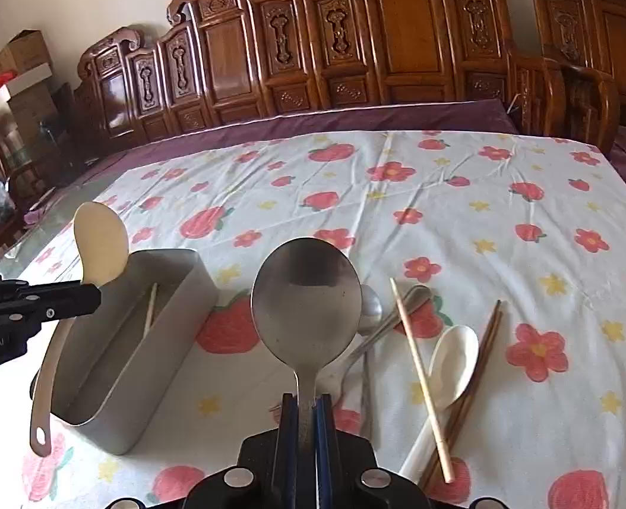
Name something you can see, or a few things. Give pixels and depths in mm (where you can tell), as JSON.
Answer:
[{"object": "tray", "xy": [166, 349], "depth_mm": 291}, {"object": "large steel spoon", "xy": [305, 308], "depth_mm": 139}, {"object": "paddle", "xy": [100, 245]}]

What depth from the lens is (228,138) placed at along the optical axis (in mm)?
1231

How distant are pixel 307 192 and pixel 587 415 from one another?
1.414 ft

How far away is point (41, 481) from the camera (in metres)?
0.224

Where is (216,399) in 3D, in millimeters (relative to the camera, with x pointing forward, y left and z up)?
(272, 79, -115)

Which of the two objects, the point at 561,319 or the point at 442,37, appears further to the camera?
the point at 442,37

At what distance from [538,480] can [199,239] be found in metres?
0.463

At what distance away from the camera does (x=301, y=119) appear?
1209mm

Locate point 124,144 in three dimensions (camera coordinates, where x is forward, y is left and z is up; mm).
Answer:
(1676, 965, 611)

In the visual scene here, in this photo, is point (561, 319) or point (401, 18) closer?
point (561, 319)

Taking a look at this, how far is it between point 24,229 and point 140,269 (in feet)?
5.537

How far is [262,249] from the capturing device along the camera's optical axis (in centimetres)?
42.5

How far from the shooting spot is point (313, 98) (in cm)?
128.6

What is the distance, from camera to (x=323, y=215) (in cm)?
45.7

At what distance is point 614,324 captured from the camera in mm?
240

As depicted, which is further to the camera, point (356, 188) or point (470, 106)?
point (470, 106)

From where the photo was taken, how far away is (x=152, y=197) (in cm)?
66.2

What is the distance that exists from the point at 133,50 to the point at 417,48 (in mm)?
1268
